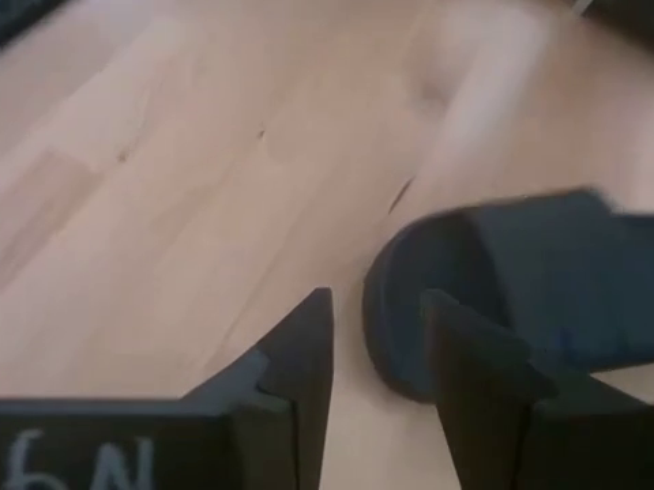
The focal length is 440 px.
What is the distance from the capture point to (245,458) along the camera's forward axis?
0.041 metres

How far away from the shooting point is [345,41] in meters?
0.301

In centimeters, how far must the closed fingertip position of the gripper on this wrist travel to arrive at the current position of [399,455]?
12.3

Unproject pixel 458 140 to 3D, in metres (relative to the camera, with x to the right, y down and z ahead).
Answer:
(0.087, -0.069, 0.288)

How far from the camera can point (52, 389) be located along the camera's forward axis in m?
0.179

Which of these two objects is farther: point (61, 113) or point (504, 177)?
point (504, 177)

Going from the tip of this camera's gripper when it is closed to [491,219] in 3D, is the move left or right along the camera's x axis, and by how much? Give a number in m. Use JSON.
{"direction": "right", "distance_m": 0.067}

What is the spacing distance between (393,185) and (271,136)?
77mm

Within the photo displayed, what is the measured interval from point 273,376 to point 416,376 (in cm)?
14.1

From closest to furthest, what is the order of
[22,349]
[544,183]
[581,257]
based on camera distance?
[22,349] → [581,257] → [544,183]

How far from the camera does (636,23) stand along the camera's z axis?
1.219 ft

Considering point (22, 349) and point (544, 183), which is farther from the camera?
point (544, 183)

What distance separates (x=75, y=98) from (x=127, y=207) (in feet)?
0.240

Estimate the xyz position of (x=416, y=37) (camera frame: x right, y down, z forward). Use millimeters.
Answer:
(66, -153, 321)

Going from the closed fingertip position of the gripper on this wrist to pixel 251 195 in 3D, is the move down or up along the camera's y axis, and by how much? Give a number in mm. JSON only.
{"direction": "up", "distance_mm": 44}

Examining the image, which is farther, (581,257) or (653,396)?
(653,396)

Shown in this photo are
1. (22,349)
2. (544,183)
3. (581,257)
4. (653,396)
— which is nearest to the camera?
(22,349)

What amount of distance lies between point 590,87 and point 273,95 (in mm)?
258

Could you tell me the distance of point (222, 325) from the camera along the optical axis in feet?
0.675

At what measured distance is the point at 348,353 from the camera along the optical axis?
0.214 metres

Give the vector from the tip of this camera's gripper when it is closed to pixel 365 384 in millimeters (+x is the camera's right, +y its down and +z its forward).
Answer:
(8, 49, 101)

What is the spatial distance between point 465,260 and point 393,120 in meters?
0.118

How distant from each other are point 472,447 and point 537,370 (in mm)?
19

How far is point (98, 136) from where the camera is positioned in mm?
230

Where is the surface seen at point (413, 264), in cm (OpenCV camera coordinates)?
(4.2, 0.9, 21.1)

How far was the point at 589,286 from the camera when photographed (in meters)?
0.206

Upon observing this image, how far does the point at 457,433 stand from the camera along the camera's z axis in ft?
0.269
